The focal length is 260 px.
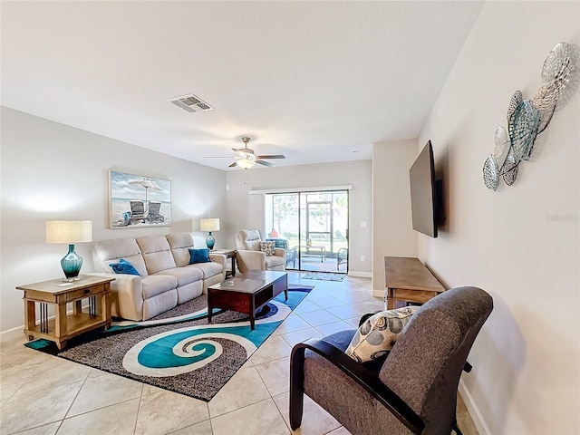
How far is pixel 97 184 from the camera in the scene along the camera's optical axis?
147 inches

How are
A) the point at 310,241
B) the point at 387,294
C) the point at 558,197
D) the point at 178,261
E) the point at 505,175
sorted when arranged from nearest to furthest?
the point at 558,197 → the point at 505,175 → the point at 387,294 → the point at 178,261 → the point at 310,241

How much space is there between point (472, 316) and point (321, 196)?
515cm

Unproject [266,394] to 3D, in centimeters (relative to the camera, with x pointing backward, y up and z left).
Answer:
(-188, -129, 17)

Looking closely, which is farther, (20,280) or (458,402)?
(20,280)

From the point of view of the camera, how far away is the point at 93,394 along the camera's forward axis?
1.88 meters

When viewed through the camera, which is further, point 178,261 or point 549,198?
point 178,261

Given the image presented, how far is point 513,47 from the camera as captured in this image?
3.96ft

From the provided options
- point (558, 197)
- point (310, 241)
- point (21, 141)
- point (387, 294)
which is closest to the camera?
point (558, 197)

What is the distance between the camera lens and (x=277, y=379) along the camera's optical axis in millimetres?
2061

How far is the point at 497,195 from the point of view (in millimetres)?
1360

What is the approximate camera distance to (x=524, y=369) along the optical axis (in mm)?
1109

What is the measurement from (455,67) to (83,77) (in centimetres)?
305

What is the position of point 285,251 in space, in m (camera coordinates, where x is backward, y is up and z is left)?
(-5.67, -0.74, 0.11)

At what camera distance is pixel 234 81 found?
2264 millimetres

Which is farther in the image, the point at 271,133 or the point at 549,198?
the point at 271,133

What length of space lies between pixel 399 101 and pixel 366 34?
117 cm

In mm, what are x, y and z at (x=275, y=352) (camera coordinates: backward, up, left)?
(-2451, -1281, 133)

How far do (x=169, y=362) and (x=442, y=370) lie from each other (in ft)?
7.17

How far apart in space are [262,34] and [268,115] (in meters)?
1.35

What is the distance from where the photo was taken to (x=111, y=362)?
90.1 inches

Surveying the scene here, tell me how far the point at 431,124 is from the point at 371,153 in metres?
2.08

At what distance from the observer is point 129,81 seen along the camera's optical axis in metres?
2.25
